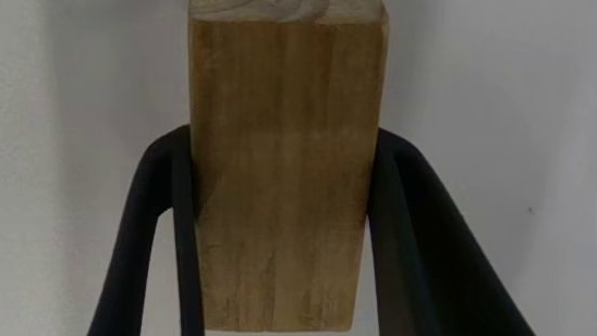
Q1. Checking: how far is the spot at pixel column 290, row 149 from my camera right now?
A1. 0.11m.

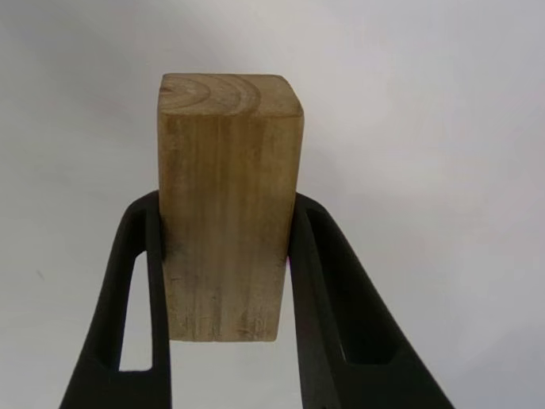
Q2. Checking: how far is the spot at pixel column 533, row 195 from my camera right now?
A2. 0.26m.

